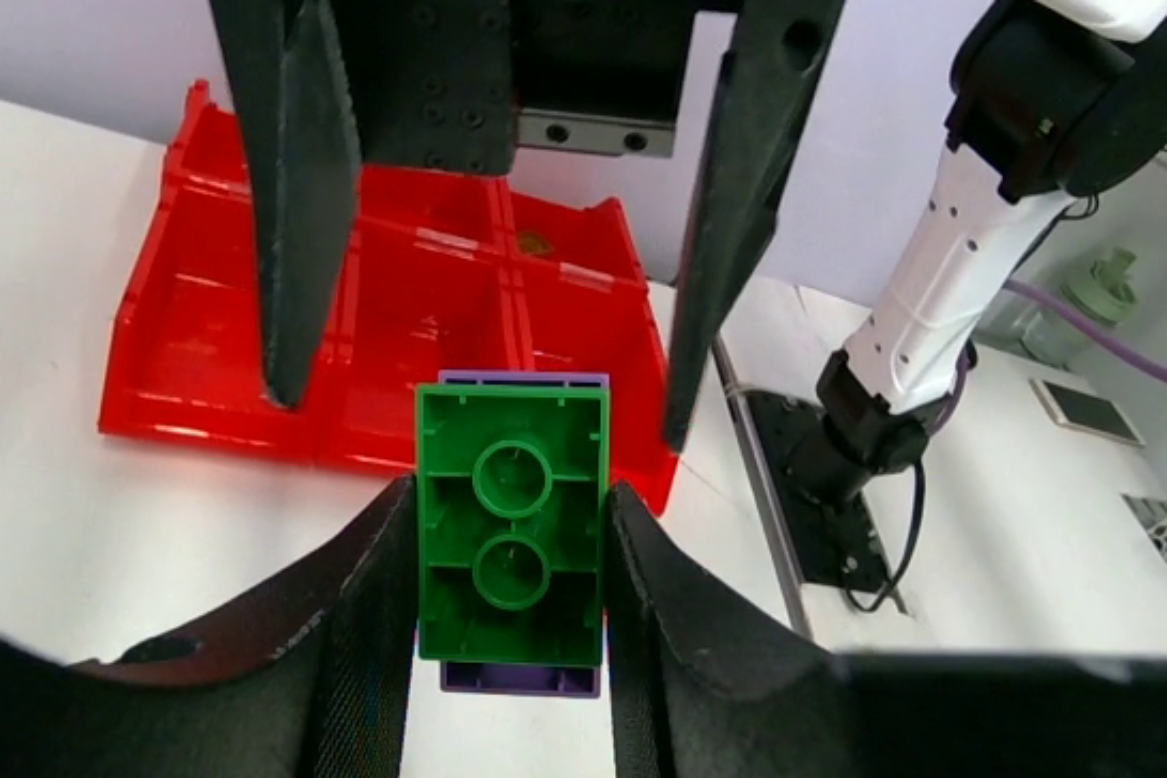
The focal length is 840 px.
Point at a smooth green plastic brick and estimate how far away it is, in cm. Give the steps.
Location: (514, 458)
Endpoints: (512, 385), (512, 661)
Apparent span = 661 - 385 = 276 px
Physical span ~ 4.7 cm
Distance from the camera = focal length * physical span / apparent span = 840 * 4.7 / 276 = 14.3 cm
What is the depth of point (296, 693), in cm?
7.1
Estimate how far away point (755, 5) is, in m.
0.143
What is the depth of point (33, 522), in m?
0.440
